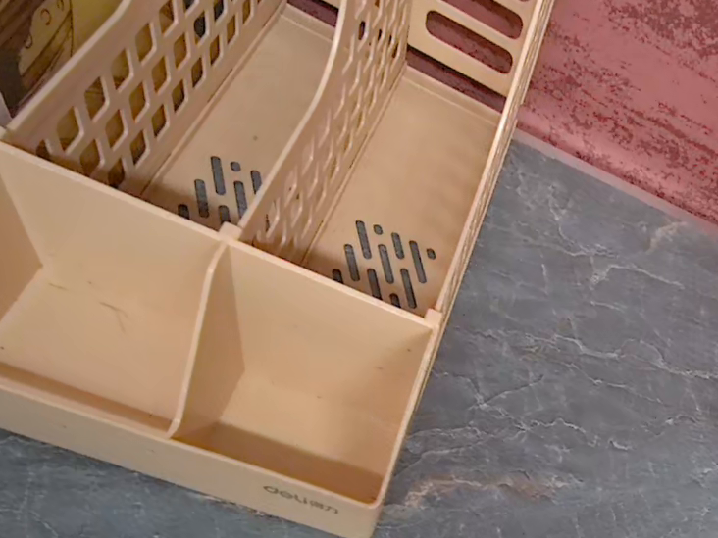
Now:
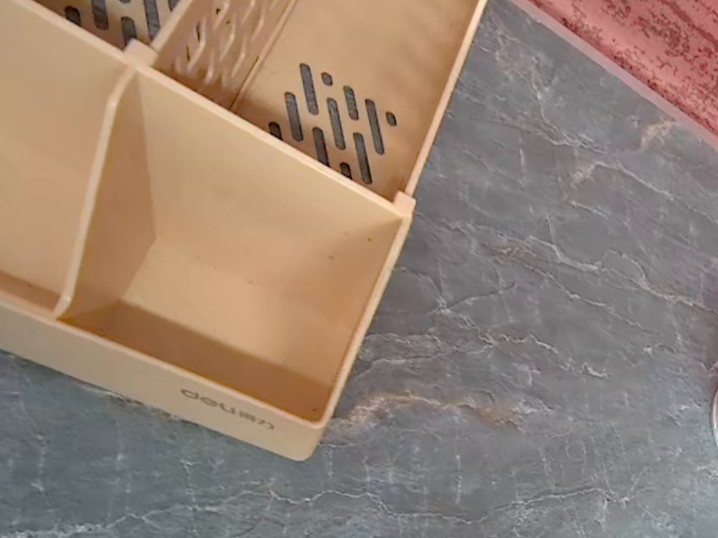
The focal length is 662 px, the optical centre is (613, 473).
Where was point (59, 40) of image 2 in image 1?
[174, 231]
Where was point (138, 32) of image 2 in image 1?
[231, 215]
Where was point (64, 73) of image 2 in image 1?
[176, 254]
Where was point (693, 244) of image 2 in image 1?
[706, 324]
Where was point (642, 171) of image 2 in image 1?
[654, 268]
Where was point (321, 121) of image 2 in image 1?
[373, 262]
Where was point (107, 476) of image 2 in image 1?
out of view
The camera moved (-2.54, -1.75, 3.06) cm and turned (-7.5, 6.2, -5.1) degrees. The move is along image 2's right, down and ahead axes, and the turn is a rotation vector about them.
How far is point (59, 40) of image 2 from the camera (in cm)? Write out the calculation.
In image 1: (174, 231)
Lens distortion: small, but non-square pixels can throw off triangulation
Depth ~ 18.5 cm
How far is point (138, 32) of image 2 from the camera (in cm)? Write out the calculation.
In image 1: (231, 215)
Lens distortion: small, but non-square pixels can throw off triangulation
Depth ~ 28.4 cm
